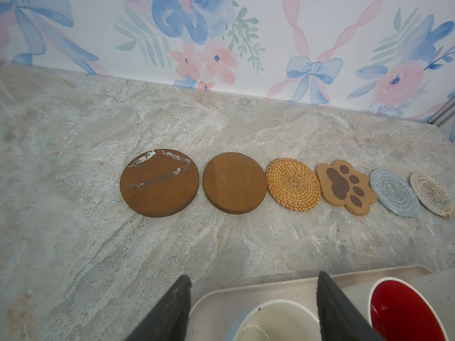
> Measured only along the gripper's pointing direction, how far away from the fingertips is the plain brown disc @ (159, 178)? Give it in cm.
19.5
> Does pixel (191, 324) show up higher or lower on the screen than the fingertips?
lower
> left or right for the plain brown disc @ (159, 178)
left
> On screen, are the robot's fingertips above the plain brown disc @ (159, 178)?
no
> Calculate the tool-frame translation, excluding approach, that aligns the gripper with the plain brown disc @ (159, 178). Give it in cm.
left by 13.4, down by 4.5
